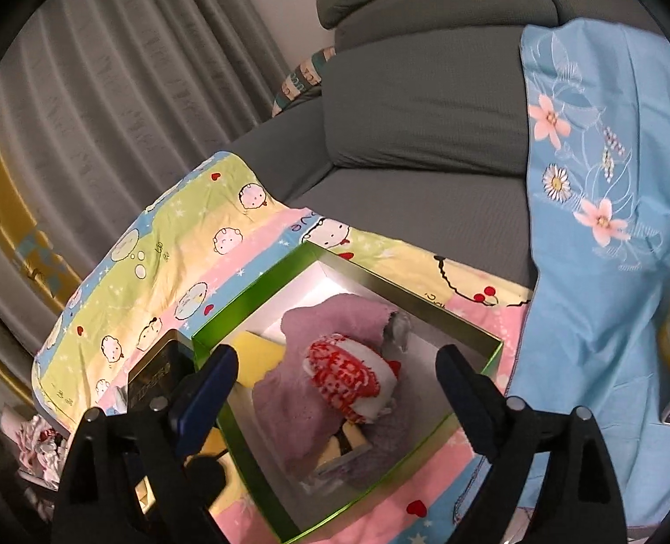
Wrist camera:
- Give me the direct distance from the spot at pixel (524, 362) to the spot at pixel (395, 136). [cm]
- 51.2 cm
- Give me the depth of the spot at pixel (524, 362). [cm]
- 19.1 cm
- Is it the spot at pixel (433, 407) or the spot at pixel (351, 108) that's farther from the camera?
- The spot at pixel (351, 108)
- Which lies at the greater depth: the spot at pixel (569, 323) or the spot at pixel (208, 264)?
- The spot at pixel (208, 264)
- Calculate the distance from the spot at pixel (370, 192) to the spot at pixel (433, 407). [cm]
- 46.3 cm
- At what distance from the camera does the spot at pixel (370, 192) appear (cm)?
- 56.2 cm
